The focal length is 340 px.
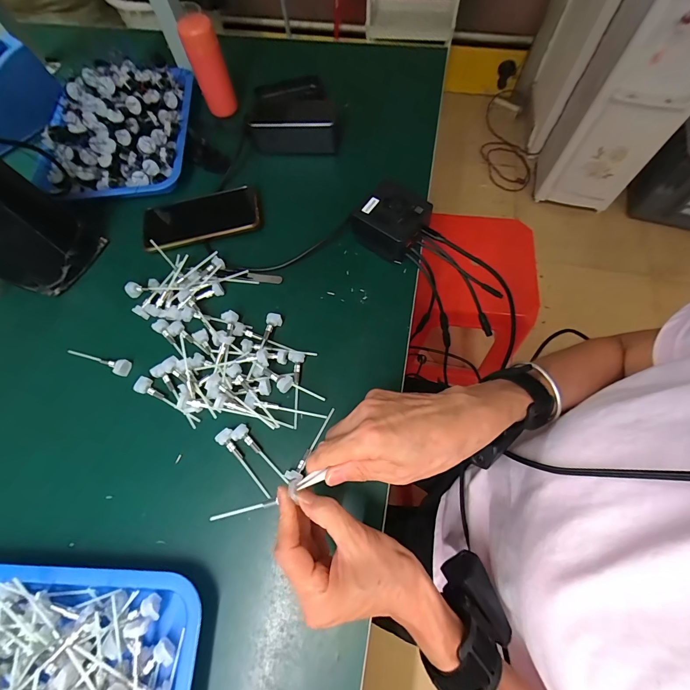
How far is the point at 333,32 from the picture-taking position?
5.123 feet

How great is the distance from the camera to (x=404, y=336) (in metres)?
0.404

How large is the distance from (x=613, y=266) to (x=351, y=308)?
1.599 metres

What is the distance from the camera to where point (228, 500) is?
34.2 cm

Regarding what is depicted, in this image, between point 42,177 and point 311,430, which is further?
point 42,177

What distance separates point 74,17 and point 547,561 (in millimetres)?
2555

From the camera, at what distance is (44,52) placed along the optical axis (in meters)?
0.678

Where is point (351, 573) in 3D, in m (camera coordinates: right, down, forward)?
(0.004, 0.159, 0.233)

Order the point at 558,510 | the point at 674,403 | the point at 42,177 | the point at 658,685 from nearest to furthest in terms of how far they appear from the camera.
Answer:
1. the point at 658,685
2. the point at 674,403
3. the point at 558,510
4. the point at 42,177

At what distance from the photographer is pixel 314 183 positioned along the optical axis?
1.815 feet

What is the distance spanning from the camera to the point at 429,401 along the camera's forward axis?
26.7cm

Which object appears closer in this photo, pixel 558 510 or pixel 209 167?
pixel 558 510

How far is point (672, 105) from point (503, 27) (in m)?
1.096

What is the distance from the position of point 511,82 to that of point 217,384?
245.6 cm

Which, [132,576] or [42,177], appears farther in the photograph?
[42,177]

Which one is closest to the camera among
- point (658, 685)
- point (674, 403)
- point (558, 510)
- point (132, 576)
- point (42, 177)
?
point (658, 685)

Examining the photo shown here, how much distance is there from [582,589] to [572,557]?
0.061 ft

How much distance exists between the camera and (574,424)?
0.271 m

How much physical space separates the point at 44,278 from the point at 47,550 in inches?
12.33

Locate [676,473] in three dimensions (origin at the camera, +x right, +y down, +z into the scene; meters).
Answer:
(0.185, 0.072, 0.187)

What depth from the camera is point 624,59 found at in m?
1.089

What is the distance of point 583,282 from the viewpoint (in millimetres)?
1504

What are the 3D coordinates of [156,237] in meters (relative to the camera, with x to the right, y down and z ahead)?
(-0.271, -0.155, 0.483)
